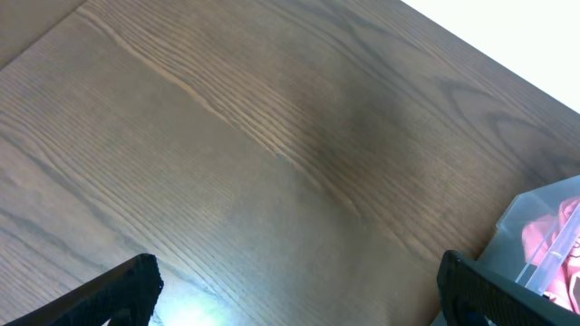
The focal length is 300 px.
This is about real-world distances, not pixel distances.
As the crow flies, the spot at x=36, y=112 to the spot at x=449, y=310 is 51 centimeters.
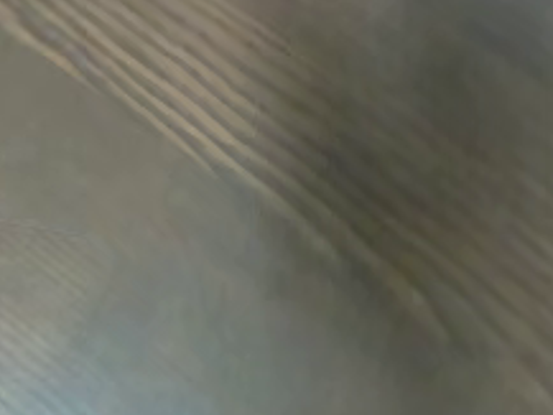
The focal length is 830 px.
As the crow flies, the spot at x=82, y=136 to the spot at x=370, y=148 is 14 centimeters.
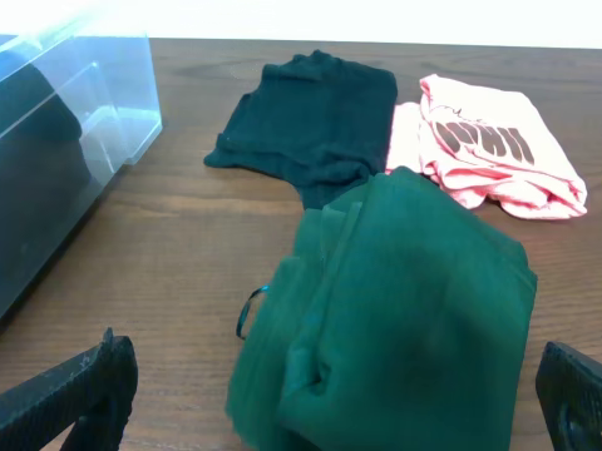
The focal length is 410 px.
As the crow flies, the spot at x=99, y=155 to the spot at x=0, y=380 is 16 centimeters.
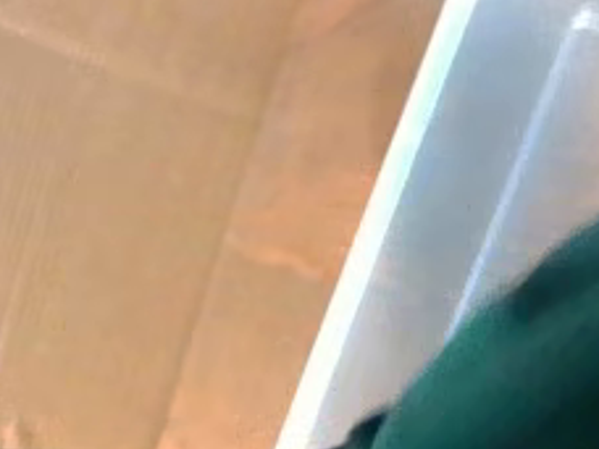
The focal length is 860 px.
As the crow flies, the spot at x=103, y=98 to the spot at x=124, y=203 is 10 centimeters.
